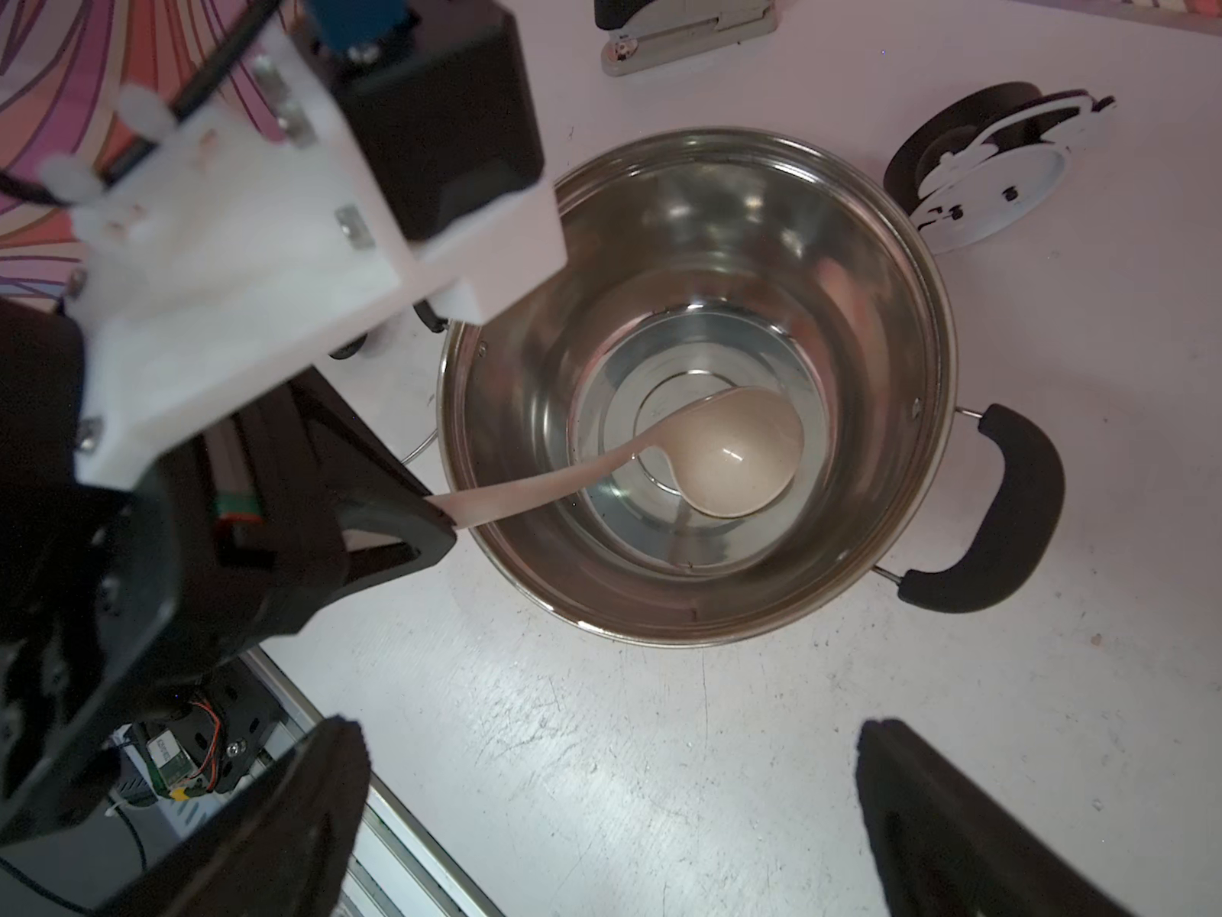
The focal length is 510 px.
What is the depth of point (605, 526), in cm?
37.1
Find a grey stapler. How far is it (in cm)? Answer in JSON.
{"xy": [657, 30], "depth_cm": 43.8}
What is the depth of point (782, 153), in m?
0.27
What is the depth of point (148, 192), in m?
0.08
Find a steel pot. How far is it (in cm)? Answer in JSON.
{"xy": [749, 269], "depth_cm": 34.1}
